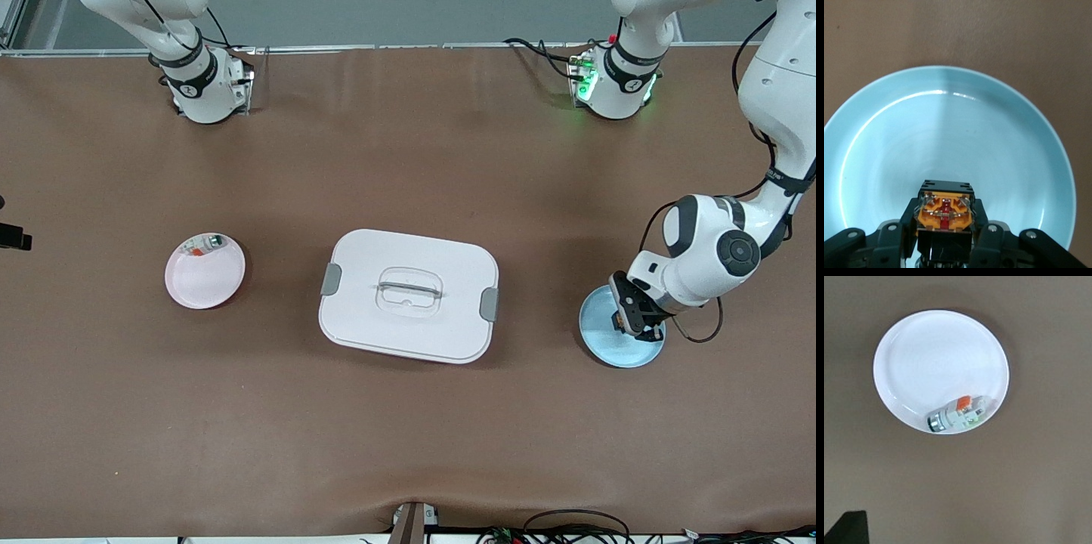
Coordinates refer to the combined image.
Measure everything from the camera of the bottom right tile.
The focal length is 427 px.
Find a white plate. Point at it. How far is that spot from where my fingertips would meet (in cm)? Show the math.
Where the fingertips would meet: at (993, 515), depth ≈ 16.4 cm
White plate: at (927, 365), depth ≈ 58.6 cm
Ahead = object depth - fingertip depth = 58.6 - 16.4 = 42.2 cm
Right of the fingertips ≈ -11.9 cm
Down from the fingertips ≈ -5.4 cm
Straight-line distance = sqrt(ahead^2 + right^2 + down^2) = sqrt(42.2^2 + (-11.9)^2 + (-5.4)^2) = 44.2 cm
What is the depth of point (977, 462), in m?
0.650
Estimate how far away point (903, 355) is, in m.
0.580
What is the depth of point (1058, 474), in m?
0.660
